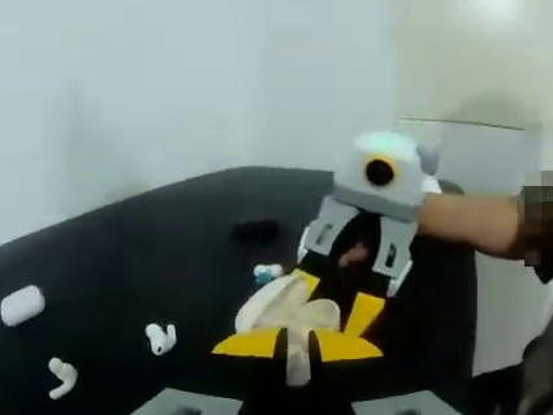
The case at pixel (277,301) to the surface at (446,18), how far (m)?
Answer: My estimate is 0.698 meters.
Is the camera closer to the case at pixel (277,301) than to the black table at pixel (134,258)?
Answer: yes
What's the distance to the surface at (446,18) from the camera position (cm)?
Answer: It's about 44.3 centimeters away.
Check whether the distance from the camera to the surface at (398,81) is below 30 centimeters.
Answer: no
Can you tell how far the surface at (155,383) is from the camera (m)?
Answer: Depth: 0.139 meters.
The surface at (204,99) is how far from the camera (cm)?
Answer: Somewhere near 76.3 centimeters.
